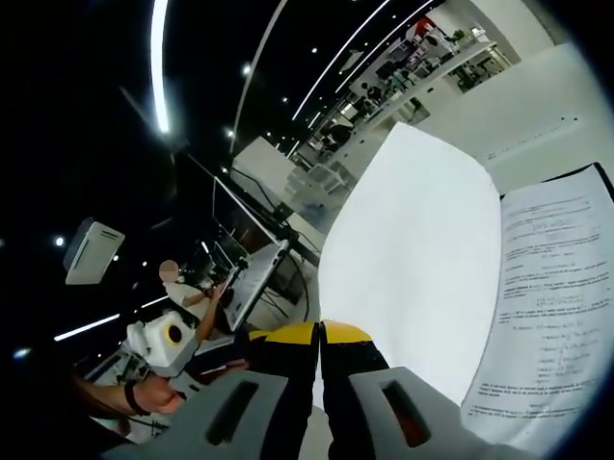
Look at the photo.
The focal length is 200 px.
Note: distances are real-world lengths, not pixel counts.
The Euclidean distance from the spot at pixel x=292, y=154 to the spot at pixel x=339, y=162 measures 7 feet.
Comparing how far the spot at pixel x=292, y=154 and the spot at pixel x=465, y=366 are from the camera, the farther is the spot at pixel x=292, y=154.
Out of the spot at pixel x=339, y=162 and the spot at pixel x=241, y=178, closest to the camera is the spot at pixel x=339, y=162.
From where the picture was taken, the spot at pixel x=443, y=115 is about 2 feet away.
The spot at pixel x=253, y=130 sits 14 feet from the camera.
